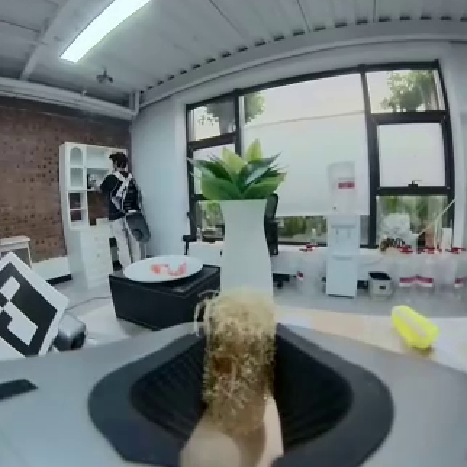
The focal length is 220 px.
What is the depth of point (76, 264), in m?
2.56
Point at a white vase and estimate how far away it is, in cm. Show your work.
Pixel: (245, 254)
Edges: (221, 249), (266, 248)
Span in the image = sqrt((266 - 221)^2 + (249 - 248)^2) = 45 px
Physical span ≈ 7.5 cm
Distance = focal length * physical span / span in the image = 220 * 7.5 / 45 = 36.7 cm
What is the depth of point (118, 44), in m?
2.04
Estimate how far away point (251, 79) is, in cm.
277.7
